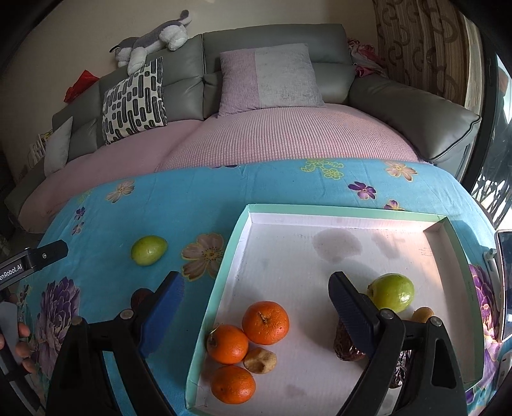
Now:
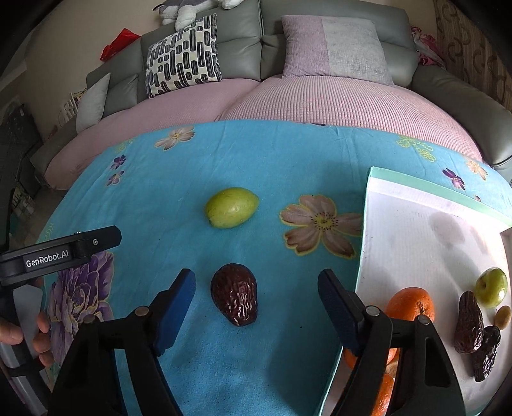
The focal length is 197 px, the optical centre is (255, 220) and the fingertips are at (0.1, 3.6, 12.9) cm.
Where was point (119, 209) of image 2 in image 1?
[81, 255]
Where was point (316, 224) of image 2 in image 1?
[205, 257]
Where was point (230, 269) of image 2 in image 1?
[138, 291]
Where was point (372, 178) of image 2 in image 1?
[252, 213]
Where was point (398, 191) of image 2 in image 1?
[280, 219]
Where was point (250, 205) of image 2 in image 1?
[158, 248]
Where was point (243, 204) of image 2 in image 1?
[152, 248]
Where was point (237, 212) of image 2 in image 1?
[149, 254]
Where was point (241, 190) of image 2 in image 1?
[151, 238]
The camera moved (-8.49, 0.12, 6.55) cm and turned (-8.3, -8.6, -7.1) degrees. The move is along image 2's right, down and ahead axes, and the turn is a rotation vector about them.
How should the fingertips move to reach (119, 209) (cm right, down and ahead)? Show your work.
In image 1: (81, 255)
Lens distortion: too large to triangulate
Depth by eye ≈ 23.3 cm
Right of the camera ≈ -19.4 cm
Down from the camera ≈ -1.5 cm
Offset = (right, down, depth) − fingertips = (-19.4, -1.5, 23.3) − (0.1, 3.6, 12.9) = (-19.5, -5.1, 10.4) cm
Would the fingertips close on that exact spot? no
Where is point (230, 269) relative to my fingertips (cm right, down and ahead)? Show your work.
In image 1: (138, 291)
Lens distortion: too large to triangulate
Depth by eye ≈ 13.0 cm
Right of the camera ≈ -1.7 cm
Down from the camera ≈ 3.4 cm
Offset = (right, down, depth) − fingertips = (-1.7, 3.4, 13.0) − (0.1, 3.6, 12.9) = (-1.8, -0.2, 0.1) cm
Would the fingertips close on that exact spot? yes
